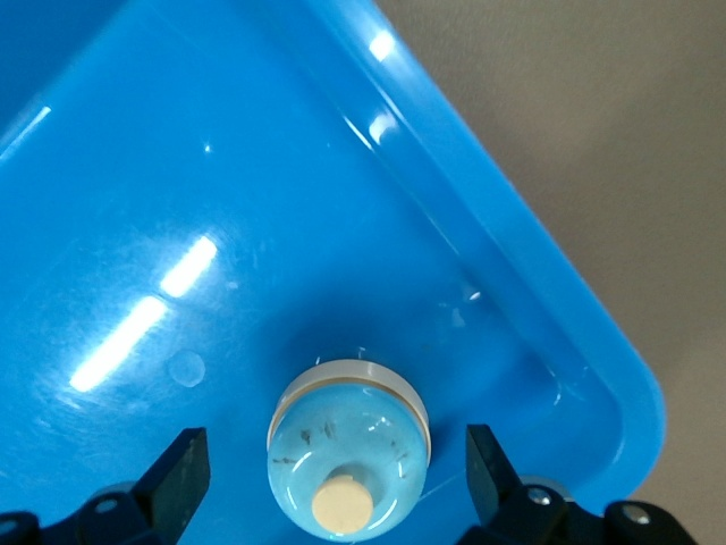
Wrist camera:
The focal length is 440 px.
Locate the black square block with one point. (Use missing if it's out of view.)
missing
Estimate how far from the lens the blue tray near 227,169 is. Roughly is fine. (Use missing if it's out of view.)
0.16 metres
